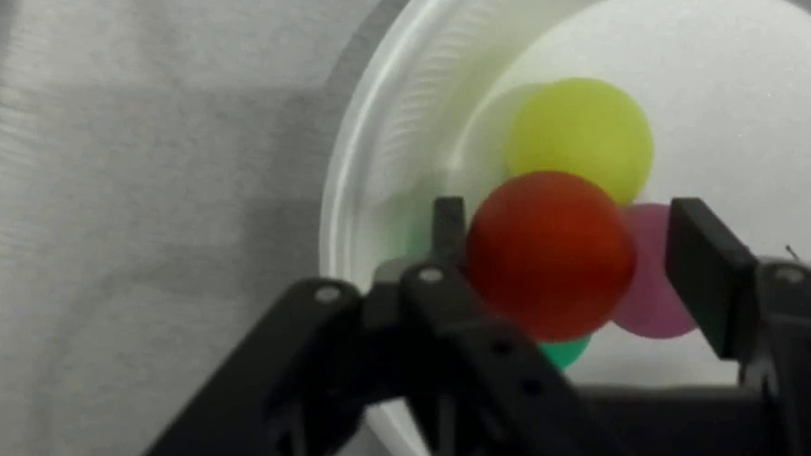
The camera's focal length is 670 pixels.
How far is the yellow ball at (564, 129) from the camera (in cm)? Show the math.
Physical size ≈ 4.2 cm
Endpoints: (513, 117), (653, 152)
Apparent size = √((653 - 513)² + (152 - 117)²) = 144 px
Depth = focal length × physical size / apparent size = 670 × 4.2 / 144 = 19.5 cm
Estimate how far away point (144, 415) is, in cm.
22.1
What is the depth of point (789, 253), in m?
0.23
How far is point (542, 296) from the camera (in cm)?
15.5
